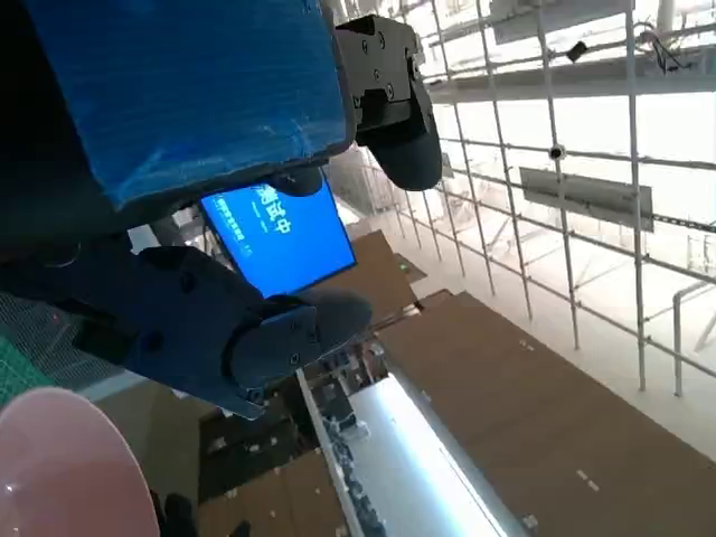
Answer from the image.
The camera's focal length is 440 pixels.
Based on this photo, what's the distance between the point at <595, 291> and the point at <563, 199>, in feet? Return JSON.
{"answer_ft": 2.3}
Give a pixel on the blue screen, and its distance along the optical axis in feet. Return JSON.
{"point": [281, 229], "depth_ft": 4.4}
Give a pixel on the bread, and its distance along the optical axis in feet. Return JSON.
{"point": null, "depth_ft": null}
